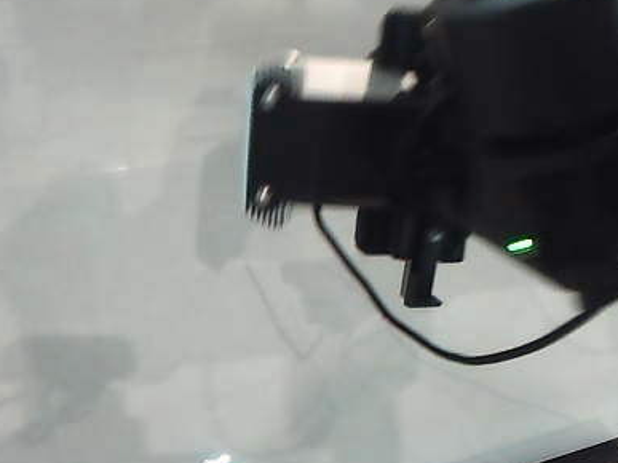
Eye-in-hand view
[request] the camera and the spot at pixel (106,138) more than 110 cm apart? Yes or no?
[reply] No
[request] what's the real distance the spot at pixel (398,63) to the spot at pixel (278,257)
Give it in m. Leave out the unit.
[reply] 0.248
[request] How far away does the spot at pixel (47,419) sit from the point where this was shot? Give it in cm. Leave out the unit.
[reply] 55.7
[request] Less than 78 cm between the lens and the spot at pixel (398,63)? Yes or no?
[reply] Yes
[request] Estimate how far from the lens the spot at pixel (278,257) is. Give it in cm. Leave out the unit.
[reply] 56.2
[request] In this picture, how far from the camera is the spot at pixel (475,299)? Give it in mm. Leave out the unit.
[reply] 681
